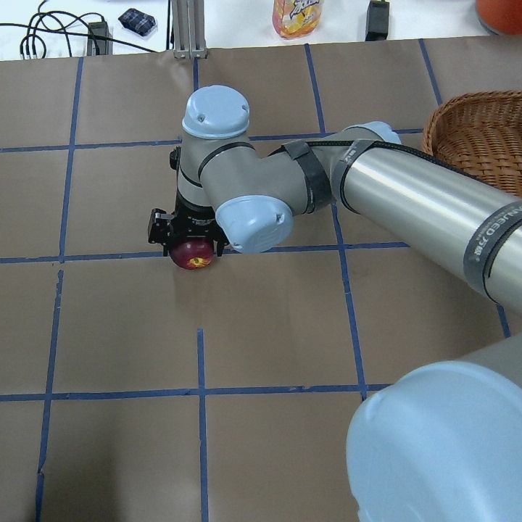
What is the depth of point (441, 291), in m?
0.83
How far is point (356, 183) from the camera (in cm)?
51.4
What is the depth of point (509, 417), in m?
0.20
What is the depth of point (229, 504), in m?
0.71
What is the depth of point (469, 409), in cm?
21.3
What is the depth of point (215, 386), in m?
0.79
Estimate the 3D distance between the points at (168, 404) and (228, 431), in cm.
10.0
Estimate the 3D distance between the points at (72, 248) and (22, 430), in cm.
31.3
